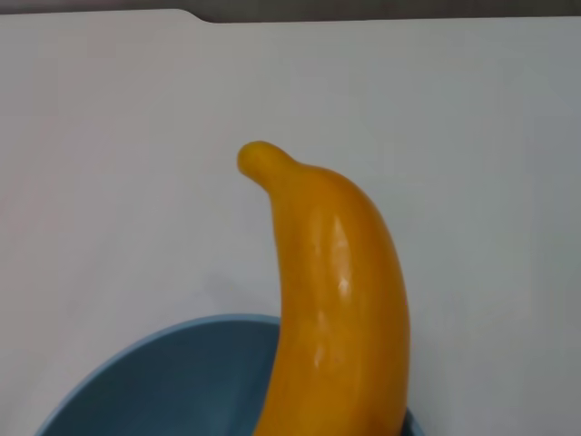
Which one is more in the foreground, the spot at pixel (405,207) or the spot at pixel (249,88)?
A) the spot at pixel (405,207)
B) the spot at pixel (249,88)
A) the spot at pixel (405,207)

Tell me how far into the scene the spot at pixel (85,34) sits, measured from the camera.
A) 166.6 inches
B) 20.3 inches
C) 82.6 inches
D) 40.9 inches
B) 20.3 inches

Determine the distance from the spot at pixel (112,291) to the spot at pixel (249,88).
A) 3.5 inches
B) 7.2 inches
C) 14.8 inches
B) 7.2 inches

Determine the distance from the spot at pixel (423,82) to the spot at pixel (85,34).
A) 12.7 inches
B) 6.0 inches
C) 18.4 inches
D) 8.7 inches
A) 12.7 inches

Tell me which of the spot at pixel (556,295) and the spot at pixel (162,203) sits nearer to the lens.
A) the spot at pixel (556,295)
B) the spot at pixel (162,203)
A) the spot at pixel (556,295)

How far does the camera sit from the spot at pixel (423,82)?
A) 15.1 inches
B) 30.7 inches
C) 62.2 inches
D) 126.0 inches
A) 15.1 inches

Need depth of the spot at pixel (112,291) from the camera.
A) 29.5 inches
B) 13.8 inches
B) 13.8 inches

